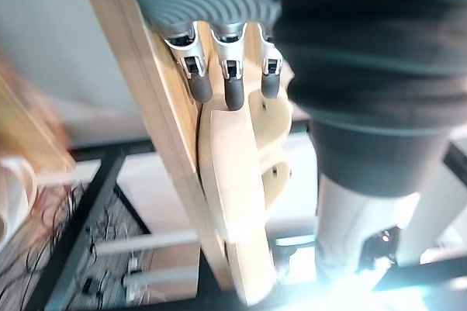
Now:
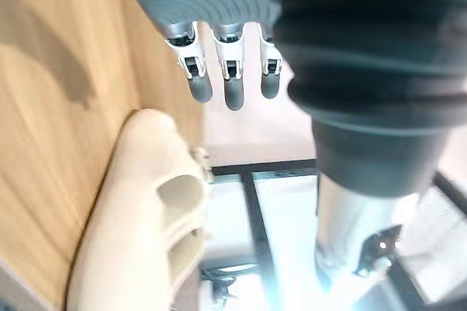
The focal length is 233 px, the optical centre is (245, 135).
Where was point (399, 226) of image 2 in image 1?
on the gripper
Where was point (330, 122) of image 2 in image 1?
on the gripper
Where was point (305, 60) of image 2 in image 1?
on the gripper
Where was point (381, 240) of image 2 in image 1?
on the gripper
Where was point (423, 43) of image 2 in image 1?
on the gripper
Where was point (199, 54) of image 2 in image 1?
on the gripper
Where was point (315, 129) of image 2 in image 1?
on the gripper
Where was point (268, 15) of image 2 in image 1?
on the gripper
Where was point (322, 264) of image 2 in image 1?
on the gripper
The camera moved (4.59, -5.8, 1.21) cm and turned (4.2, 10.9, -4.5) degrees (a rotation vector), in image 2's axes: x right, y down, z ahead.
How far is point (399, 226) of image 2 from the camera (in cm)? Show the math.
Same point in image 1: it moves with the camera, so can't triangulate
Estimated depth ≈ 6.3 cm
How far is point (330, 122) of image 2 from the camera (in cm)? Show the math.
Same point in image 1: it moves with the camera, so can't triangulate
Estimated depth ≈ 5.5 cm
